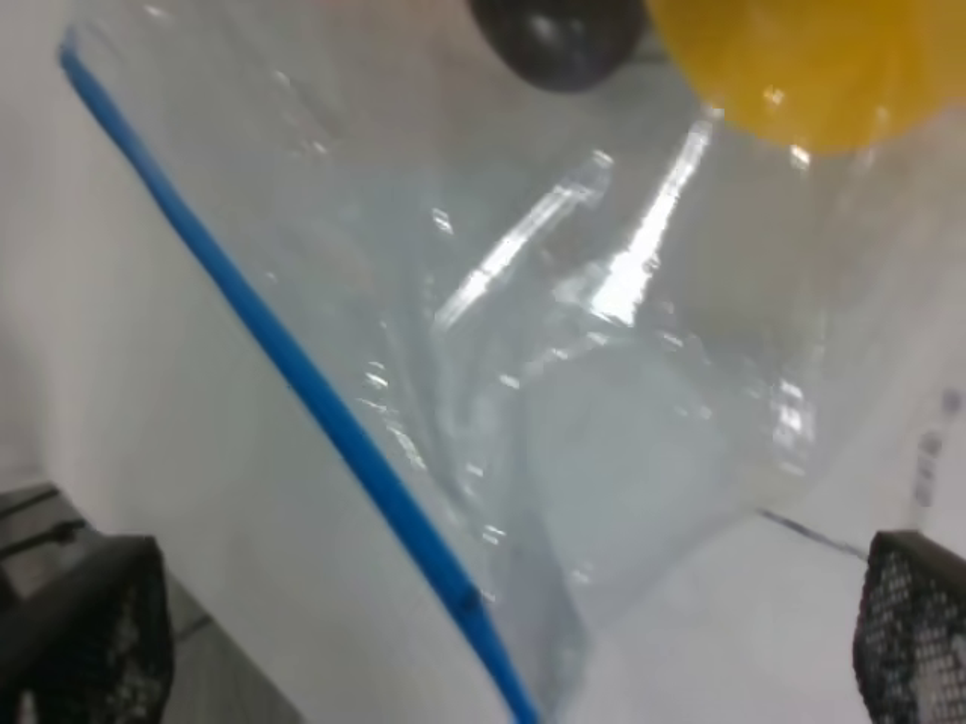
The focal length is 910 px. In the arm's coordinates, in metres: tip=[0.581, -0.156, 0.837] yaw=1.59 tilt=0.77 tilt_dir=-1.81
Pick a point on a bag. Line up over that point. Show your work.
Bag: at (604, 392)
Going straight down, the gripper lands at: (879, 412)
Offset right in the image ≈ -0.075 m
Offset up in the image ≈ -0.008 m (measured parallel to the ground, though from here the point appears above the landing spot)
Image right, in the arm's axes = (cos(yaw), sin(yaw)) = (cos(1.59), sin(1.59)) = (-0.019, 1.000)
Image up, in the arm's axes = (-sin(yaw), cos(yaw)) = (-1.000, -0.019)
Move = offset right × image right + offset up × image up = -0.075 × (-0.019, 1.000) + (-0.008) × (-1.000, -0.019) = (0.009, -0.075) m
Goal = tip + move = (0.581, -0.156) + (0.009, -0.075) = (0.590, -0.231) m
Distance to move = √(0.009² + (-0.075)²) = 0.076 m
Lined up before moving (within 0.02 m)? 0.076 ≥ 0.02, so no
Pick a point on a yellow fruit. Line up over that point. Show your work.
Yellow fruit: at (814, 62)
Going straight down, the gripper lands at: (879, 412)
Offset right in the image ≈ -0.018 m
Offset up in the image ≈ 0.078 m
Image right, in the arm's axes = (cos(yaw), sin(yaw)) = (cos(1.59), sin(1.59)) = (-0.019, 1.000)
Image up, in the arm's axes = (-sin(yaw), cos(yaw)) = (-1.000, -0.019)
Move = offset right × image right + offset up × image up = -0.018 × (-0.019, 1.000) + 0.078 × (-1.000, -0.019) = (-0.078, -0.019) m
Goal = tip + move = (0.581, -0.156) + (-0.078, -0.019) = (0.503, -0.175) m
Distance to move = √((-0.078)² + (-0.019)²) = 0.080 m
Lined up before moving (within 0.02 m)? 0.080 ≥ 0.02, so no
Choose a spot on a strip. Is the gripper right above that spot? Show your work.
Strip: at (301, 376)
Going straight down, the gripper lands at: (879, 412)
Offset right in the image ≈ -0.226 m
Offset up in the image ≈ -0.026 m (measured parallel to the ground, though from here the point appears above the landing spot)
Image right, in the arm's axes = (cos(yaw), sin(yaw)) = (cos(1.59), sin(1.59)) = (-0.019, 1.000)
Image up, in the arm's axes = (-sin(yaw), cos(yaw)) = (-1.000, -0.019)
Move = offset right × image right + offset up × image up = -0.226 × (-0.019, 1.000) + (-0.026) × (-1.000, -0.019) = (0.030, -0.226) m
Goal = tip + move = (0.581, -0.156) + (0.030, -0.226) = (0.611, -0.382) m
Distance to move = √(0.030² + (-0.226)²) = 0.228 m
Lined up (within 0.02 m)? 0.228 ≥ 0.02, so no
